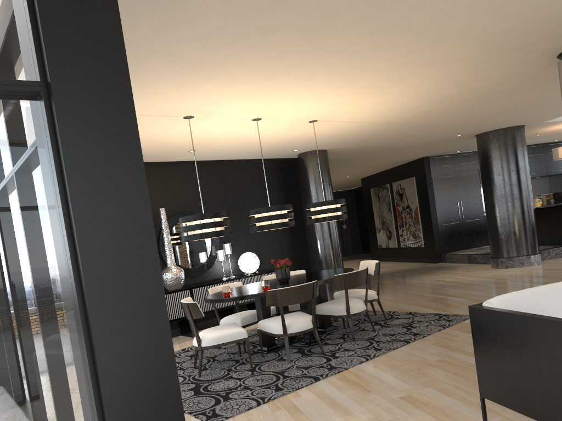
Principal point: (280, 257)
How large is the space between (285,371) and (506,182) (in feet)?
22.8

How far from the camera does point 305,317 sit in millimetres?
5230

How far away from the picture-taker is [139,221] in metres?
1.92

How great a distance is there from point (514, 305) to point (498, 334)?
22 centimetres

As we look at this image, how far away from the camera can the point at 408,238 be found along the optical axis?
1351cm

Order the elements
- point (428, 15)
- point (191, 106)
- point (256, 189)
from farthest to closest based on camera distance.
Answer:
point (256, 189), point (191, 106), point (428, 15)

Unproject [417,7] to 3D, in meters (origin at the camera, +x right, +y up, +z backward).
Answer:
(0.93, 1.69, -3.28)

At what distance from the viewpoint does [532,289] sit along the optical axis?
2.94 metres

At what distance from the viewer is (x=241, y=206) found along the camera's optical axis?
843 cm

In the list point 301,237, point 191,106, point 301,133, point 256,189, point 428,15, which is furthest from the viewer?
point 301,237

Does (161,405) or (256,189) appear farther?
(256,189)

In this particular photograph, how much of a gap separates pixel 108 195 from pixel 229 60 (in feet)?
7.52

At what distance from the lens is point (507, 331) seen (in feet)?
8.82

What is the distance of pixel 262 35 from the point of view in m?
3.37

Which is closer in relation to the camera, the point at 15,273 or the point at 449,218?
the point at 15,273

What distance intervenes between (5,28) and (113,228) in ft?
2.71

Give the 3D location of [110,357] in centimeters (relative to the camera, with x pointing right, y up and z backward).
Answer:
(-65, -38, -183)

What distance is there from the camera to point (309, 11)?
3.10 m

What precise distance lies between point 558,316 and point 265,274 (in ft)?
17.6

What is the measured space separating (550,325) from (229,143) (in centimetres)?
539

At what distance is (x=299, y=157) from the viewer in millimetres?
8808

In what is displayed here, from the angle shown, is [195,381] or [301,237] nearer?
[195,381]

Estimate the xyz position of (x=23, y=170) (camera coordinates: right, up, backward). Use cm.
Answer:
(-96, 32, -180)
